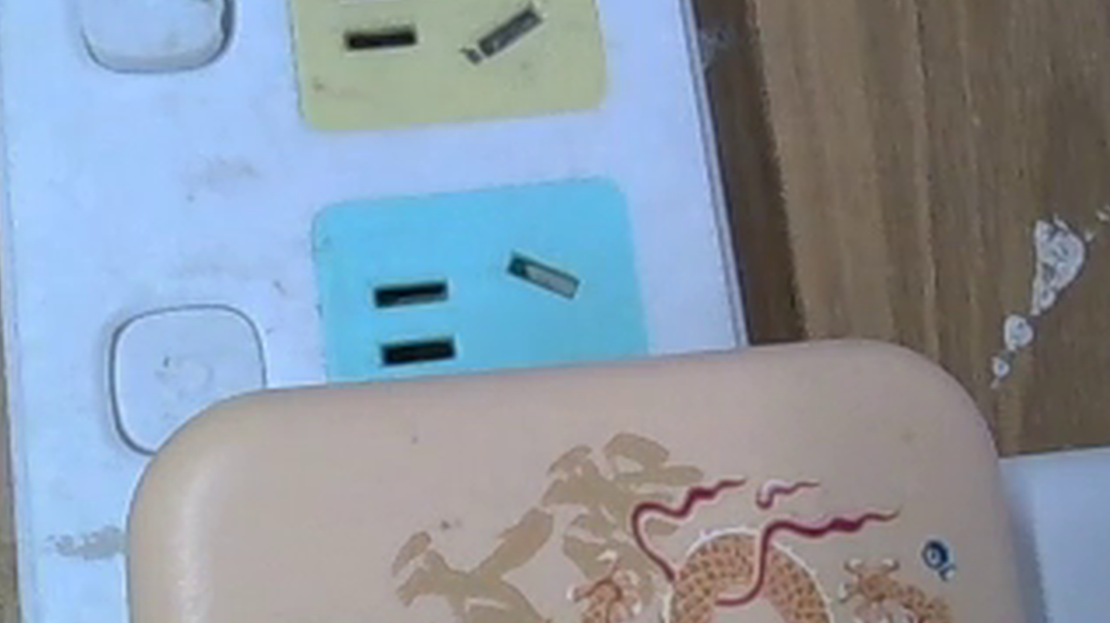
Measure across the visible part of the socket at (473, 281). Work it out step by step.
True size ≈ 3.4 cm
Edge pixels: (318, 297), (635, 265)
Size in the image = √((635 − 318)² + (297 − 265)²) = 319 px
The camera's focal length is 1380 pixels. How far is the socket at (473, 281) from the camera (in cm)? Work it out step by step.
Distance from the camera = focal length × true size / size in the image = 1380 × 3.4 / 319 = 14.7 cm
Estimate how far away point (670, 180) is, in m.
0.151
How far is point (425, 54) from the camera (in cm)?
15.0
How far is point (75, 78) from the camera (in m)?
0.145
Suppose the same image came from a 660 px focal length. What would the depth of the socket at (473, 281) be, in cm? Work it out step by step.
Distance from the camera = focal length × true size / size in the image = 660 × 3.4 / 319 = 7.0 cm
